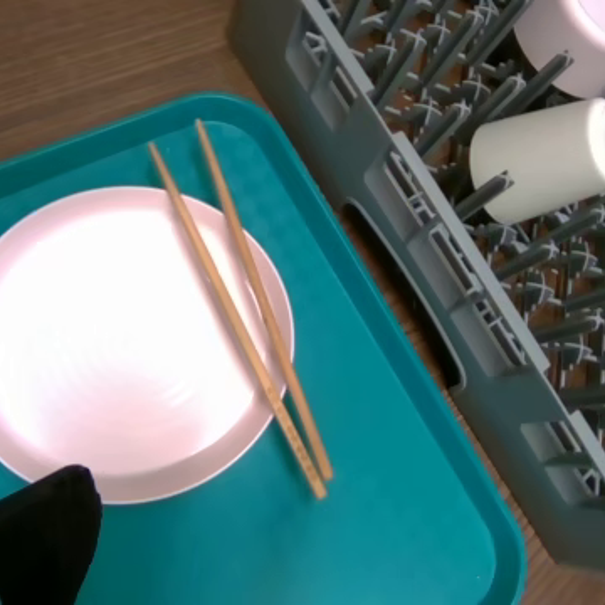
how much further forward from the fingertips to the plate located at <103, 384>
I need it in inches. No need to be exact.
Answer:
about 8 inches
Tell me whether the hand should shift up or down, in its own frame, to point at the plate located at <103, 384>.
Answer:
down
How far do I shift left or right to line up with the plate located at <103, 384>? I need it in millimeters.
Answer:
left 153 millimeters
